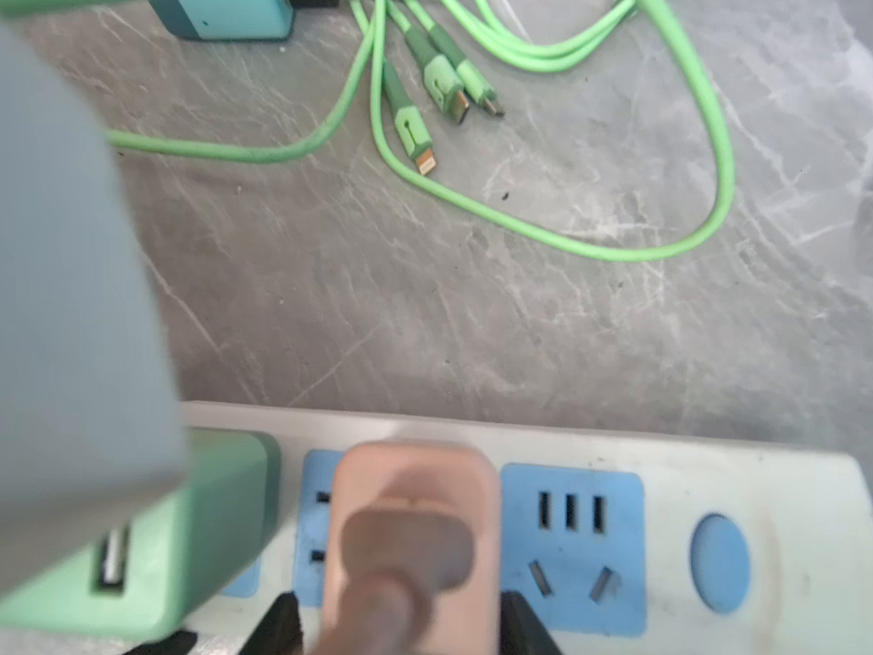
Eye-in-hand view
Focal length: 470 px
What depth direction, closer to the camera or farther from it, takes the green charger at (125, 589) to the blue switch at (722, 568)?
Farther
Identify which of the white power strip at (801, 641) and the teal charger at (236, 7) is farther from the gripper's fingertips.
The teal charger
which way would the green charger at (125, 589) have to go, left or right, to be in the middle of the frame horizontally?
Right
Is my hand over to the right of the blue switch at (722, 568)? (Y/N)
N
